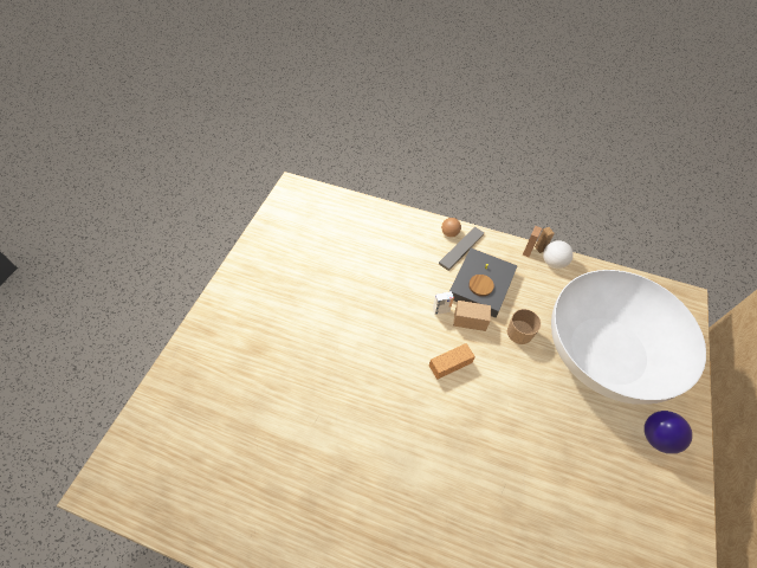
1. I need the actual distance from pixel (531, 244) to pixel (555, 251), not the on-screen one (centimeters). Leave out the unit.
4.8
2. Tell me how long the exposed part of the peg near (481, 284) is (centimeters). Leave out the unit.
0.7
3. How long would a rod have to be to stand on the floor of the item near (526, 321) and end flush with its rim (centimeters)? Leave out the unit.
3.8
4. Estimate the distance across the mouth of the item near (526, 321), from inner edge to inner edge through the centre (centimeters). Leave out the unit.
5.1
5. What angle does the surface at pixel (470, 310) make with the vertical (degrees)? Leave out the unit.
89
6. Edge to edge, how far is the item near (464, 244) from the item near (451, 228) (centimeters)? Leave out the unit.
1.3
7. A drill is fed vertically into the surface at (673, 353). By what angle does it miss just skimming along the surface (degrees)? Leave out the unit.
45
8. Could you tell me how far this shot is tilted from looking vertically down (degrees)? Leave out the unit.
34
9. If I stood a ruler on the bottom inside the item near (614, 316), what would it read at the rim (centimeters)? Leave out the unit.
8.0
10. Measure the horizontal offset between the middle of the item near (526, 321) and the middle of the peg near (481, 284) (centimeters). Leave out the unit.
11.1
